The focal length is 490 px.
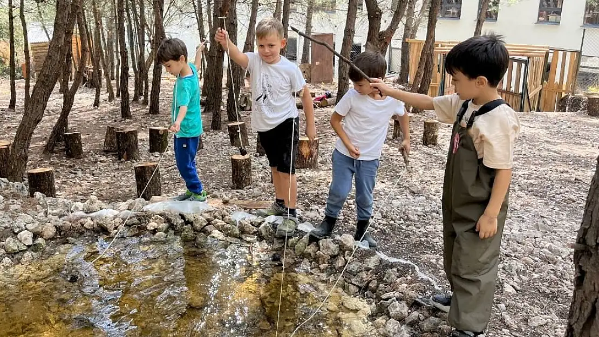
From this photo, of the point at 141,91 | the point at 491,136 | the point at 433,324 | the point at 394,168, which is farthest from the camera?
the point at 141,91

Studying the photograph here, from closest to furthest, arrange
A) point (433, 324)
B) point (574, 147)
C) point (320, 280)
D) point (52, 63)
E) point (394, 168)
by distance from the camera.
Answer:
1. point (433, 324)
2. point (320, 280)
3. point (52, 63)
4. point (394, 168)
5. point (574, 147)

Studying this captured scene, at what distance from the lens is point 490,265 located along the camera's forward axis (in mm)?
2199

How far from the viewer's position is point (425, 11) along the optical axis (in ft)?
52.7

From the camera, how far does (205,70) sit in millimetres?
10648

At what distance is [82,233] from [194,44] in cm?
1970

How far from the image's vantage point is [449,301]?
262 centimetres

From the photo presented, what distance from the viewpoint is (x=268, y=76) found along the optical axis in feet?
10.9

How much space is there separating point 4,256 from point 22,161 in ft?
5.52

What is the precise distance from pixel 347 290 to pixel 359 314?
25cm

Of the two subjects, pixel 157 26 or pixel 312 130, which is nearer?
pixel 312 130

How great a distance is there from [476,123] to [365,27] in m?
20.1

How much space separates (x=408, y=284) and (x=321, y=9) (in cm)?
1548

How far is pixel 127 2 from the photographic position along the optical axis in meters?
9.19

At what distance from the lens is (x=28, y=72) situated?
8.14 m

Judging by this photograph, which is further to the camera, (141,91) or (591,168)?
(141,91)

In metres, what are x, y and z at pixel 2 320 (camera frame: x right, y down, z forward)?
(-1.66, 0.85, 2.72)

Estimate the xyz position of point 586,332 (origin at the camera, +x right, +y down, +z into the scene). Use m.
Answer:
(1.02, 0.59, 1.73)

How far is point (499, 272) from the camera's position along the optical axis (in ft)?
10.2

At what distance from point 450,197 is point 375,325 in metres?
0.89

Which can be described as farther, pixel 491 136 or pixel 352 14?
pixel 352 14

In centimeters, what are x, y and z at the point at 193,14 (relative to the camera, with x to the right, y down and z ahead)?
(-464, -672, 2123)

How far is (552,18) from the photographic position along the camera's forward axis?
61.2ft
